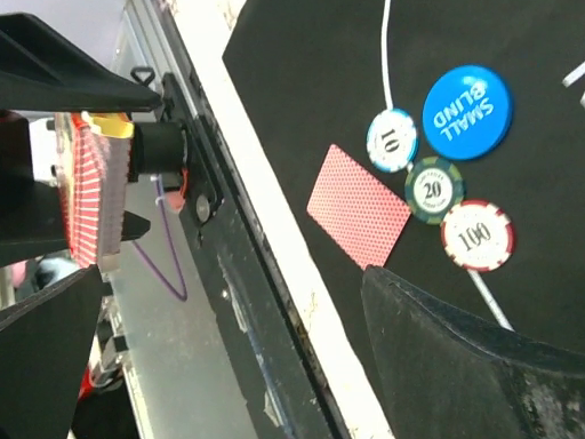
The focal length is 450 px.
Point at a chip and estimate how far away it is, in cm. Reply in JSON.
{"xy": [477, 231], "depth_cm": 24.6}
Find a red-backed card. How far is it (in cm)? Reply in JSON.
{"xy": [352, 205], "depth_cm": 32.8}
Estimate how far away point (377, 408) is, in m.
0.33
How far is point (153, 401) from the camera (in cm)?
76.8
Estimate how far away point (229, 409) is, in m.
0.53
